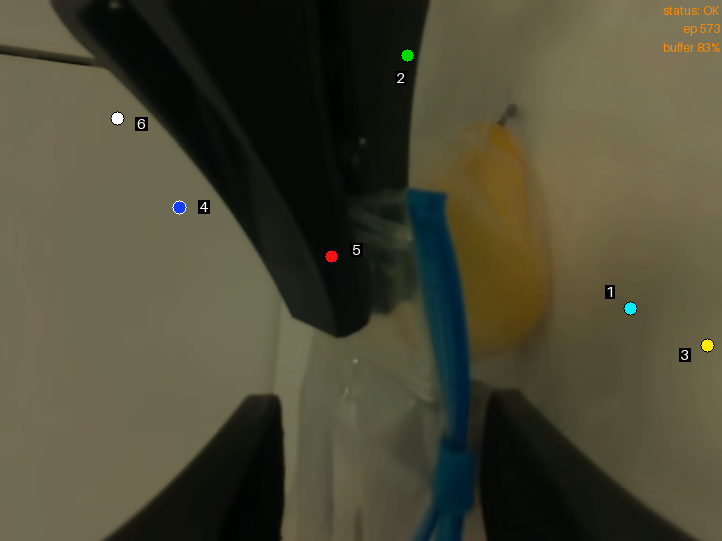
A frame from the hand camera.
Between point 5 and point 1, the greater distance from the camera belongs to point 1.
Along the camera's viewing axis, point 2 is 9.1 cm out.
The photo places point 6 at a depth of 48.5 cm.
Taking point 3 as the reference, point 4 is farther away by 31.7 cm.
